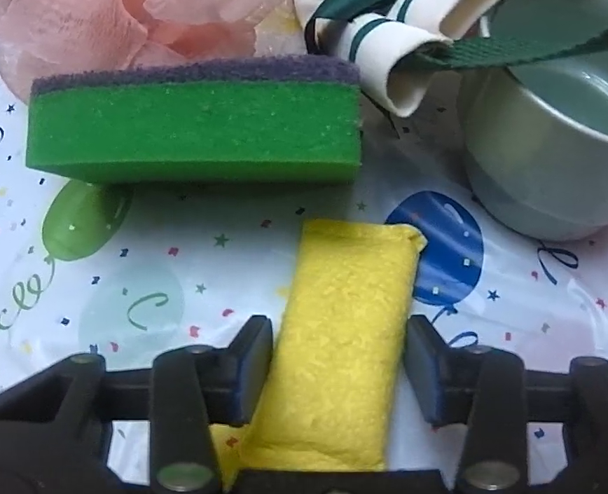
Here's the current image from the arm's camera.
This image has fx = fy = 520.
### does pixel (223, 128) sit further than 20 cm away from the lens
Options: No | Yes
No

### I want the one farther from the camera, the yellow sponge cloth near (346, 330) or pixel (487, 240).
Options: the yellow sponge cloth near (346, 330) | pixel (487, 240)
pixel (487, 240)

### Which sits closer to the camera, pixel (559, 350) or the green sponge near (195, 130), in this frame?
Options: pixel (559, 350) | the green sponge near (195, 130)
the green sponge near (195, 130)

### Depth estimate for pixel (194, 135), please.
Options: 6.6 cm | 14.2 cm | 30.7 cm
14.2 cm

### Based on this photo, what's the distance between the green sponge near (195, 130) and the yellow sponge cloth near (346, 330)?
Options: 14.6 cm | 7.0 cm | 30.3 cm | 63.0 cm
7.0 cm

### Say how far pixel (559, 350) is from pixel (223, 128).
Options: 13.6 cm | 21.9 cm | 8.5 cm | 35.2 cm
13.6 cm

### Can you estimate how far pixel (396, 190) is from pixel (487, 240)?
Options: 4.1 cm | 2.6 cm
4.1 cm

